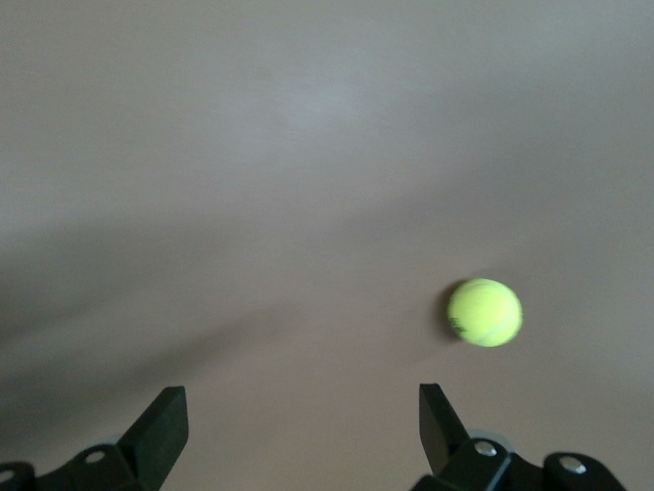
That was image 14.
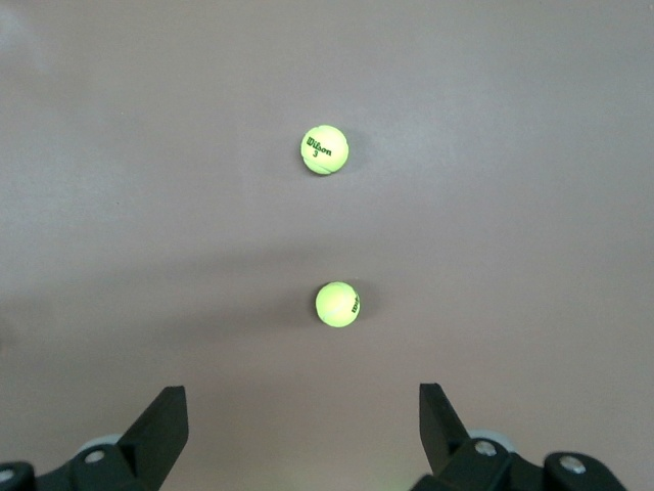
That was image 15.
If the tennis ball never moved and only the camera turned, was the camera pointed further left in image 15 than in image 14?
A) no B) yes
A
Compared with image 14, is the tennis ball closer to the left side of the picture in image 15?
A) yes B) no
A
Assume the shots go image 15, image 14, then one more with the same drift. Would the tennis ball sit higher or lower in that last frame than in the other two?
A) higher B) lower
B
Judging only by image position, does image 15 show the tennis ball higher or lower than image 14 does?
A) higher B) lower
A
